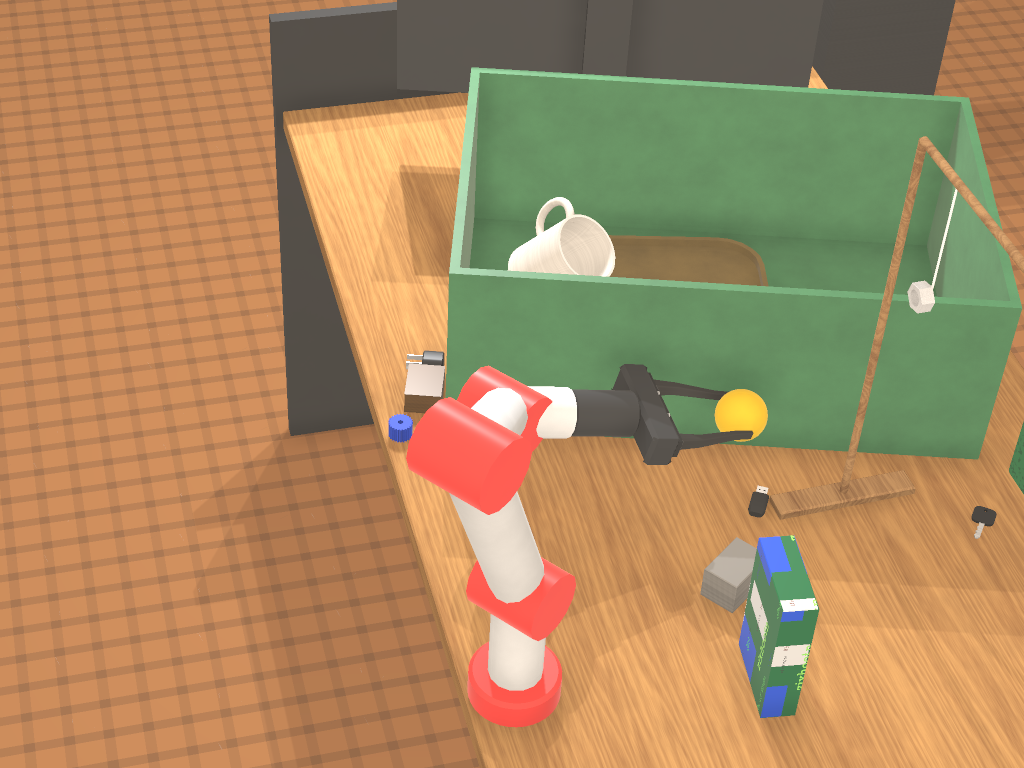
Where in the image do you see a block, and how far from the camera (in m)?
(423, 387), 2.119 m

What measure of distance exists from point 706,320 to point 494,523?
512 millimetres

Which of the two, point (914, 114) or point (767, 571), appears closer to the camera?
point (767, 571)

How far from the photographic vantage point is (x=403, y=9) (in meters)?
2.361

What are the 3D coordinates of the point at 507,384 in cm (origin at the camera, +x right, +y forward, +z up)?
(-0.5, 190.0, -0.1)

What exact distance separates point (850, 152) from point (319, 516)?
3.306ft

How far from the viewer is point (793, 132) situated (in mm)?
2293

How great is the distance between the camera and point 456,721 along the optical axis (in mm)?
2563

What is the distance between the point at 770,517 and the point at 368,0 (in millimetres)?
2240

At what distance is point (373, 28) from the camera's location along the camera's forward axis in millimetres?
2516

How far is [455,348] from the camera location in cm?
203.4

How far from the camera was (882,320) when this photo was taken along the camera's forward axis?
6.169 ft

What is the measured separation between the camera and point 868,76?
3.359 meters

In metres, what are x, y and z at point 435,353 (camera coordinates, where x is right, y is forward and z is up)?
(-0.088, 2.158, 0.035)

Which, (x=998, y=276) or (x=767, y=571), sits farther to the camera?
(x=998, y=276)

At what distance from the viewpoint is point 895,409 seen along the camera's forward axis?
2.065m

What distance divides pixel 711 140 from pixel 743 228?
0.142 metres

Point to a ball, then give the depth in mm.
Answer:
(741,412), 1995 mm

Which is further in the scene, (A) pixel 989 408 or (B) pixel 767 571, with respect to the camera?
(A) pixel 989 408
